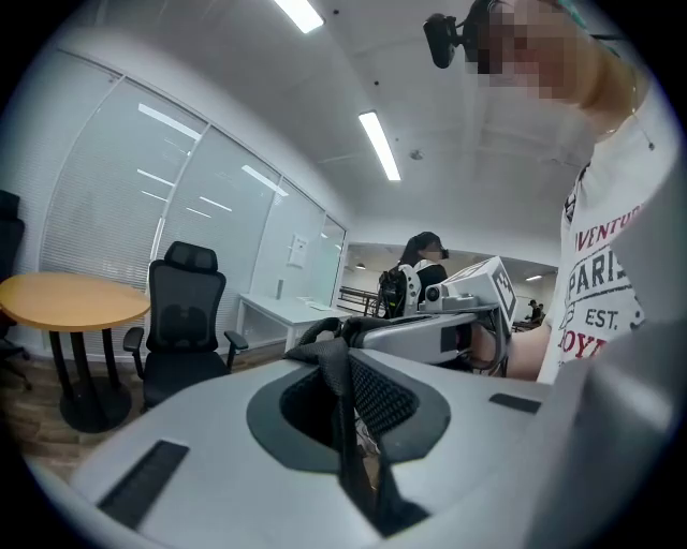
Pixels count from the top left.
Could you estimate how far the point at (x=468, y=225) is from the camera? (in m) Just the number.
2.58
What is the depth value of the point at (x=310, y=131)? (in m) Just the number.
2.02
What distance is the point at (x=412, y=216) from the camera at? (in m) Just the number.
3.06
Not the pixel distance, the real one: how far is the point at (x=336, y=142) from the point at (x=468, y=225)? (in m) Just the number.
2.80
I'm trying to tell which is farther from the camera, the point at (x=336, y=142) or the point at (x=234, y=184).
point at (x=336, y=142)
What is the distance between the point at (x=213, y=308) and the point at (x=234, y=184), measured point to point? (in m) Just the number.
1.31
